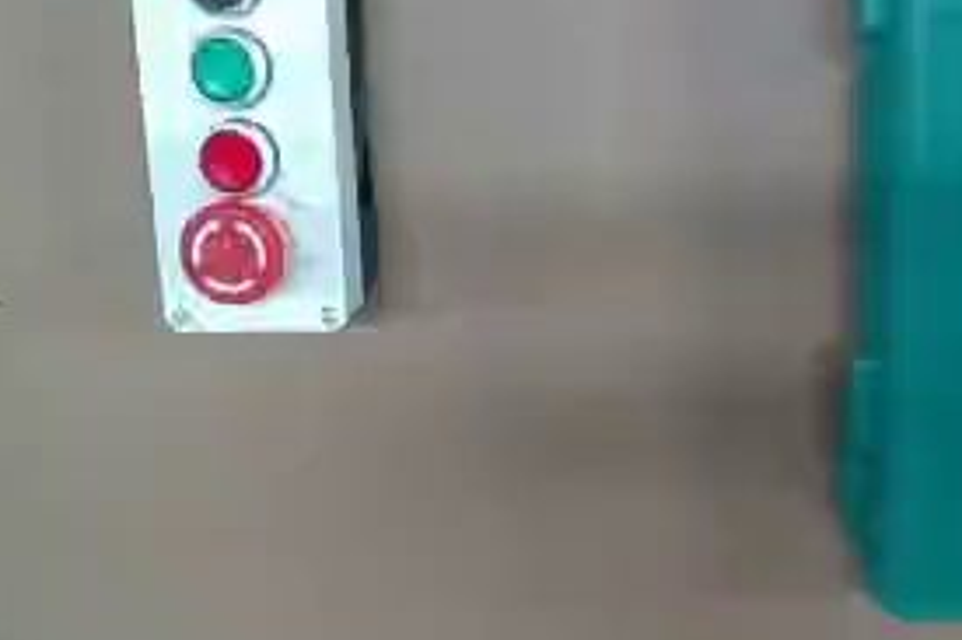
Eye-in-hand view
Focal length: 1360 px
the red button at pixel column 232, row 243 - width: 1.5 inches.
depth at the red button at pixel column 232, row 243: 19.6 inches.
